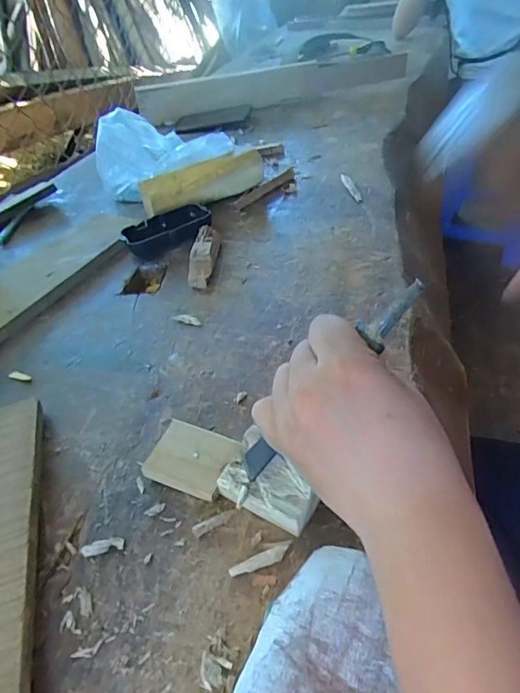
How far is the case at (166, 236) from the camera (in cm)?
55.7
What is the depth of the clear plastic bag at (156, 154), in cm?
64.2
